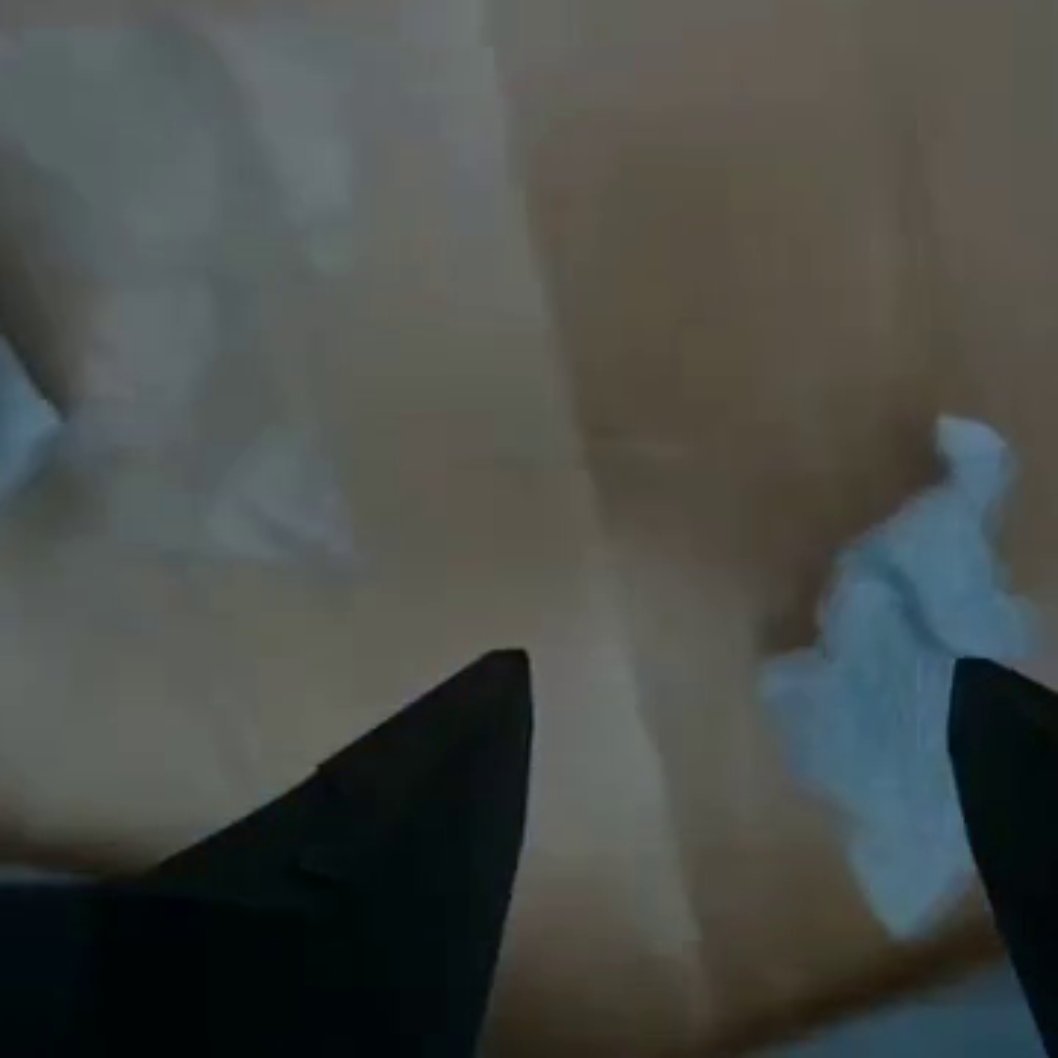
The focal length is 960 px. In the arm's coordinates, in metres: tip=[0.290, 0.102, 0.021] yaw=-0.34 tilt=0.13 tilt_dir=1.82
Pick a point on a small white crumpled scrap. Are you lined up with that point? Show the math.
Small white crumpled scrap: pixel (900, 692)
Where the gripper would land: (731, 621)
Offset right in the image ≈ 0.023 m
Offset up in the image ≈ -0.007 m
Image right, in the arm's axes = (cos(yaw), sin(yaw)) = (cos(-0.34), sin(-0.34)) = (0.943, -0.333)
Image up, in the arm's axes = (-sin(yaw), cos(yaw)) = (0.333, 0.943)
Move = offset right · image right + offset up · image up = 0.023 · (0.943, -0.333) + (-0.007) · (0.333, 0.943) = (0.019, -0.014) m
Goal = tip + move = (0.290, 0.102) + (0.019, -0.014) = (0.309, 0.088) m
Distance to move = √(0.019² + (-0.014)²) = 0.024 m
Lined up (within 0.02 m)? 0.024 ≥ 0.02, so no
